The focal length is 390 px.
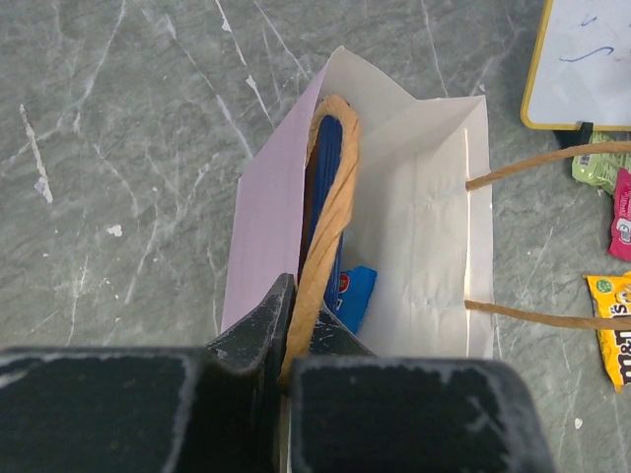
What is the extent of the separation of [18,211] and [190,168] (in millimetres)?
160

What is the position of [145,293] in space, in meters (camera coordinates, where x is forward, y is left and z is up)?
(0.355, 0.156, -0.050)

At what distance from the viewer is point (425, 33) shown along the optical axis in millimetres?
464

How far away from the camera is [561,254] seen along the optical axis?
43.3 cm

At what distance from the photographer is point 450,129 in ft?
0.712

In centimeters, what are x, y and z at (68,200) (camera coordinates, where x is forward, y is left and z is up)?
(36.0, 23.2, 3.6)

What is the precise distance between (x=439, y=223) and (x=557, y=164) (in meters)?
0.332

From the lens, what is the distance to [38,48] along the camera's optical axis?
0.385m

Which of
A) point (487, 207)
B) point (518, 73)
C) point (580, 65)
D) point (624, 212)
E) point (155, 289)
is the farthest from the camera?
point (518, 73)

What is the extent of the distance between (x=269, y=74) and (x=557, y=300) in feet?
1.317

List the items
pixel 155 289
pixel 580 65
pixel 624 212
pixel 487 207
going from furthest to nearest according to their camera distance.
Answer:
1. pixel 624 212
2. pixel 580 65
3. pixel 155 289
4. pixel 487 207

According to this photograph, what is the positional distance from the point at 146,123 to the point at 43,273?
0.560ft

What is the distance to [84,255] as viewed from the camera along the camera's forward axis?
0.353 metres

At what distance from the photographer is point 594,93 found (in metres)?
0.426

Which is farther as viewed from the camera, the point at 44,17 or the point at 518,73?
the point at 518,73

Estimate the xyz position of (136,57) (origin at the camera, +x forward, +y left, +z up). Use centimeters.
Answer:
(40.0, 18.6, 19.0)

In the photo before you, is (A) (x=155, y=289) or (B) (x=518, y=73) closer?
(A) (x=155, y=289)

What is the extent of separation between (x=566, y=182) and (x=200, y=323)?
0.440 m

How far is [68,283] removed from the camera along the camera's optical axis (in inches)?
13.63

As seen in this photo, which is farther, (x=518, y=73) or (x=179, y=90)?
(x=518, y=73)

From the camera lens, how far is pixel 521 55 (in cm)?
48.1

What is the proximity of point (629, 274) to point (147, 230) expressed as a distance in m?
0.519

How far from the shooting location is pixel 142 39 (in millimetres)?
405
